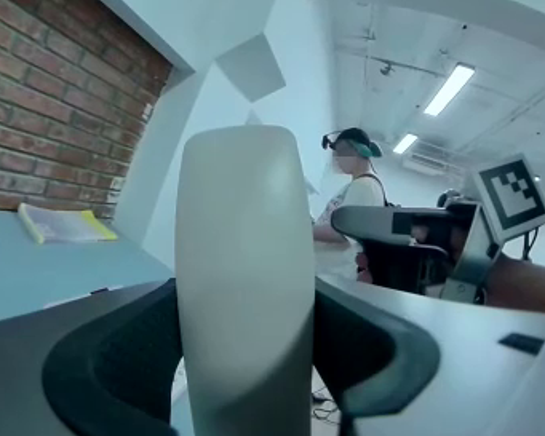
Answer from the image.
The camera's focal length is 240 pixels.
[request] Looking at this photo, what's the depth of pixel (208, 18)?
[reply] 665 millimeters
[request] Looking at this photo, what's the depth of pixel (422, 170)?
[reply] 5063 millimeters
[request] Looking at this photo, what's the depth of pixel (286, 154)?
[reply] 86 millimeters
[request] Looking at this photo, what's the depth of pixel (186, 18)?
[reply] 583 millimeters
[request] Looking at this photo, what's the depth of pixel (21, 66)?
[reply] 324 millimeters
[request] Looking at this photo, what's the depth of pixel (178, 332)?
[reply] 90 millimeters
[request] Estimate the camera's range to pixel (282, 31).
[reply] 793 millimeters
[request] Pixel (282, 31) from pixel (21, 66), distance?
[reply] 920 millimeters
